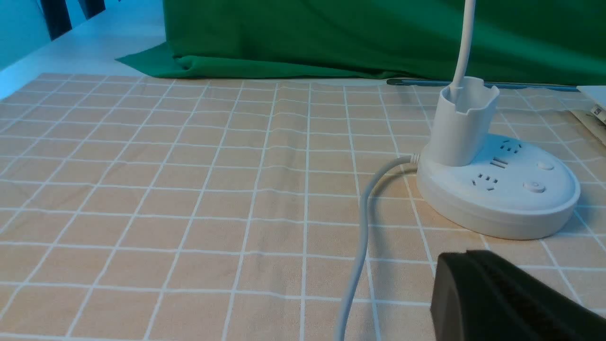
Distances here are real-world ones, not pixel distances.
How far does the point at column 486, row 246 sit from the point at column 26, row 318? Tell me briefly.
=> I get 33.6 centimetres.
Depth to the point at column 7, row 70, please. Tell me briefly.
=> The point at column 7, row 70 sits about 63.1 centimetres away.
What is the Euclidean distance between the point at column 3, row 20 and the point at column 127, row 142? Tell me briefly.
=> Roughly 50.9 centimetres.
